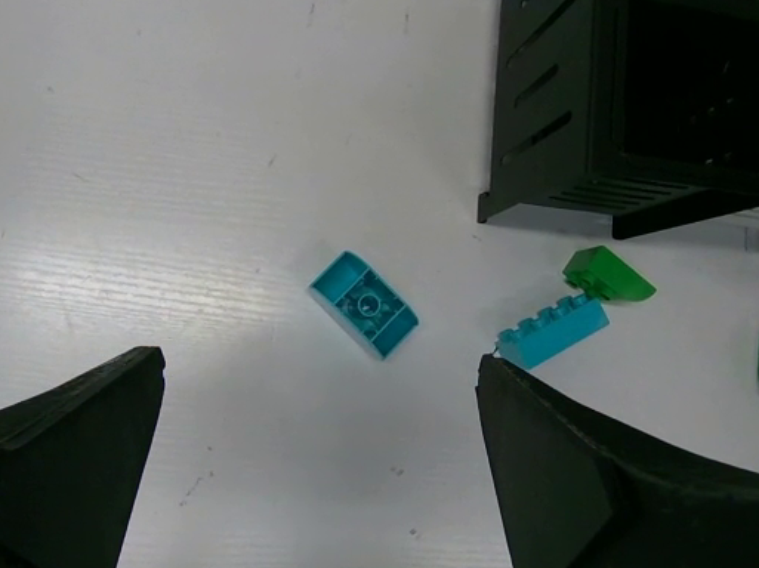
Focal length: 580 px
the green wedge how wide
(in cm) Number only.

2.9

Not the pixel distance, the real one: how far is the green wedge near (608, 275) from the longer teal brick near (552, 332) in cm? Number only.

5.3

From the image, estimate how long the green wedge really is. (in cm) Number only.

4.6

Using depth, how far is the teal-blue brick near (364, 303) from the white counter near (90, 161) in cm? Number only.

18.8

